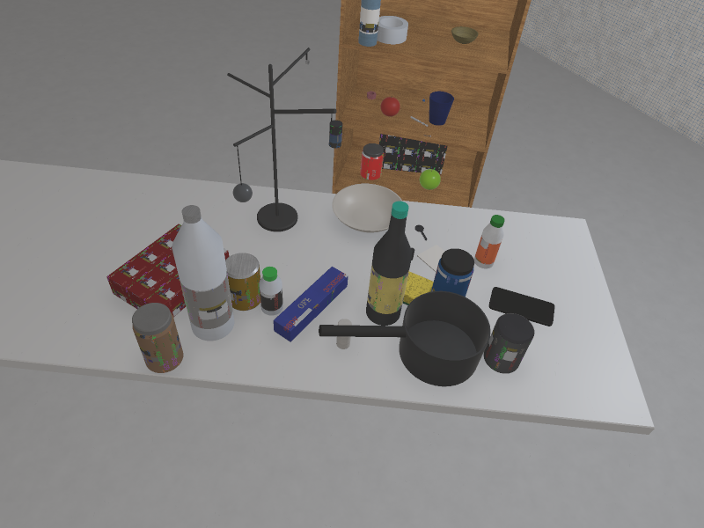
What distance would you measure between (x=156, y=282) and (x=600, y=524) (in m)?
1.45

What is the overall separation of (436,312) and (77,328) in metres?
0.74

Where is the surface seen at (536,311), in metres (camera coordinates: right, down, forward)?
(0.411, 0.107, 1.210)

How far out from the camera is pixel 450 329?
1165mm

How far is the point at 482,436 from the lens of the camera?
5.885 feet

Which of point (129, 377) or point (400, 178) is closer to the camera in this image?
point (129, 377)

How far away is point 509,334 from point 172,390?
1251 millimetres

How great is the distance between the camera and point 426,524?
1.59 metres

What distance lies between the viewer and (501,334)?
1034 millimetres

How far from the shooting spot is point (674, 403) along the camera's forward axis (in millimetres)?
1928

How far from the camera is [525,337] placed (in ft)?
3.38

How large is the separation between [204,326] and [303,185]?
1.66m

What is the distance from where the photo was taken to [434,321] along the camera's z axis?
1.18 m

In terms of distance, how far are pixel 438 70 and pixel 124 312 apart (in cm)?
148.3

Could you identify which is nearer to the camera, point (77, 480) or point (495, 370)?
point (495, 370)

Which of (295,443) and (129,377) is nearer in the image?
(129,377)

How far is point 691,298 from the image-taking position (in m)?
2.29

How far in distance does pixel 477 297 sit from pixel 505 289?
0.255 ft

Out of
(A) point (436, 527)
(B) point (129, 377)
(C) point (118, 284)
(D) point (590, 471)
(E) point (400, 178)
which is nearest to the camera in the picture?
(B) point (129, 377)

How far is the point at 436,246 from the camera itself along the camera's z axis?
134.4 cm

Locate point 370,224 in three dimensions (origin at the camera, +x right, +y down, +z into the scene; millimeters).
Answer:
(46, -100, 1384)

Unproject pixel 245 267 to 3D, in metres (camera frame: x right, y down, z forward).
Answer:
(-0.216, 0.008, 1.108)

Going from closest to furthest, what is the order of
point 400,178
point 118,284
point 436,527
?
point 118,284 < point 436,527 < point 400,178
